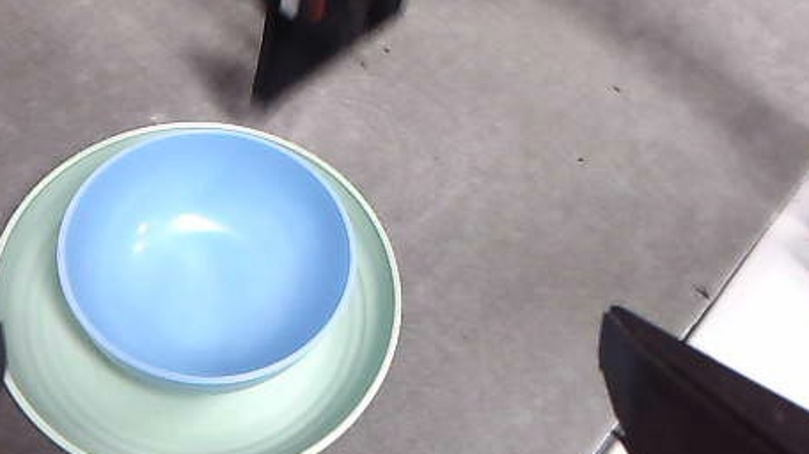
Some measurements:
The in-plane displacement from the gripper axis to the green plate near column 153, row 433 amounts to 71 mm left and 184 mm down.
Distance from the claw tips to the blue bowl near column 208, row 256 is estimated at 319 mm.
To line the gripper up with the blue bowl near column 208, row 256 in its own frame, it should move 54 mm left and 140 mm down.
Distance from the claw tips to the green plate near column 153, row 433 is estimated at 277 mm.
